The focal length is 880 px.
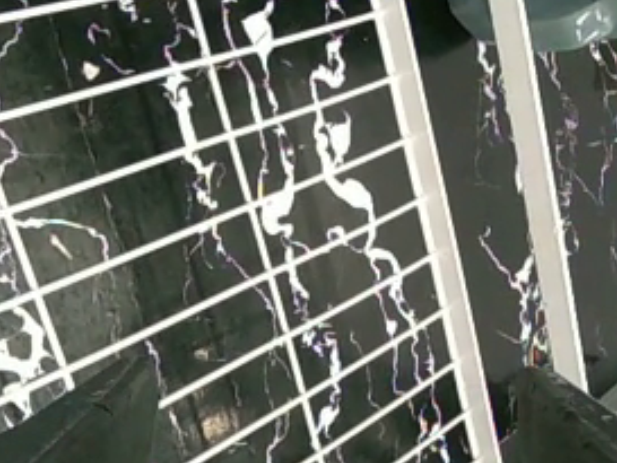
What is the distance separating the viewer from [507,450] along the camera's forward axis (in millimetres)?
507

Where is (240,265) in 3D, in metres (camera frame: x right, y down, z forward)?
(-0.028, 0.014, 0.374)

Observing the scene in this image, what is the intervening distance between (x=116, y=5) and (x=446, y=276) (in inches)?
6.88

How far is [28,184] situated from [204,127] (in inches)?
3.04

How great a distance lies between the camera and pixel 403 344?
44.1cm

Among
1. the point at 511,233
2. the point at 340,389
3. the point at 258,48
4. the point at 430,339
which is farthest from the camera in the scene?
the point at 511,233

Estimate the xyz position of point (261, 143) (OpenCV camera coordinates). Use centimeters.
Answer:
(-2.0, -3.7, 37.8)

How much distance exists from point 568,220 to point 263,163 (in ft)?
0.769

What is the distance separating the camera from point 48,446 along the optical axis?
101 millimetres

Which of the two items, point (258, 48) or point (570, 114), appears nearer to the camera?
point (258, 48)

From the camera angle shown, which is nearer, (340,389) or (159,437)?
(159,437)

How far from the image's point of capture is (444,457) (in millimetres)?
466

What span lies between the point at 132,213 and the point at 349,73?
129 mm

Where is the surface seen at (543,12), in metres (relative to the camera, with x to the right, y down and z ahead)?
(0.100, -0.093, 0.374)

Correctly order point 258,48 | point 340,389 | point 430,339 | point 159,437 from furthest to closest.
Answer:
point 430,339
point 340,389
point 258,48
point 159,437

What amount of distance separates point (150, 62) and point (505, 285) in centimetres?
24.8

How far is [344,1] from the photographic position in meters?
0.405

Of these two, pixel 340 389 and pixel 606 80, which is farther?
pixel 606 80

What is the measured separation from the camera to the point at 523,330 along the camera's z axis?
0.507m

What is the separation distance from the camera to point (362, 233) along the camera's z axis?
0.420m

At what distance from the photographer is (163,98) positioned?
34.7 centimetres

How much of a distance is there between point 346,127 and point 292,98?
35 mm

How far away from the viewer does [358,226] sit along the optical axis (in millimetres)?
417
